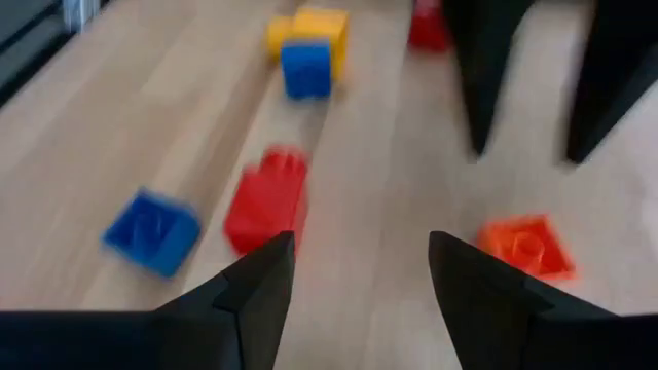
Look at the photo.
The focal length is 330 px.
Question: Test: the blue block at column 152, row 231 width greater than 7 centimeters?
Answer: Nope.

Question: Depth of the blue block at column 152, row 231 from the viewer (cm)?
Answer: 16

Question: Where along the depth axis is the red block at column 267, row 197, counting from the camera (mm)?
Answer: 156

